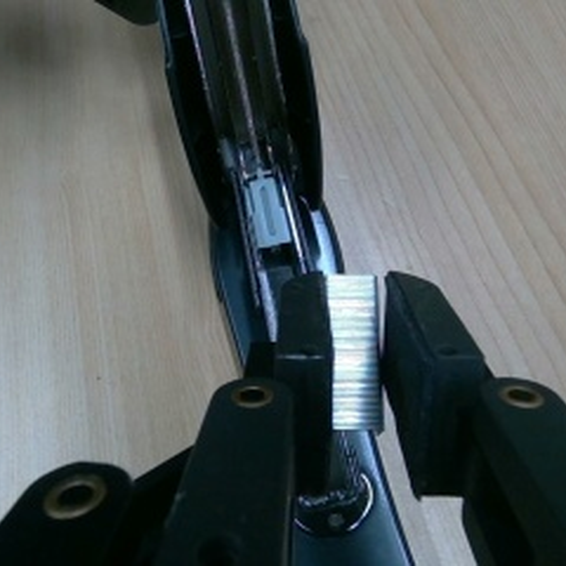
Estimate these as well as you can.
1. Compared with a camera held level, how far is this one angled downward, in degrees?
65°
